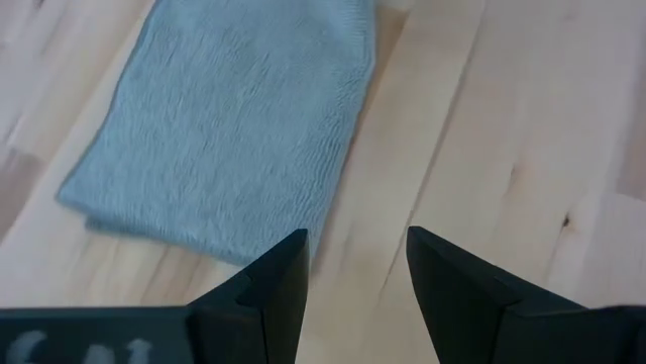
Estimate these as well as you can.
Seen from the wrist camera, the turquoise towel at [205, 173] is offset from the fingertips by 3.2 inches left.
From the lens, the turquoise towel is about 7.7 inches away.
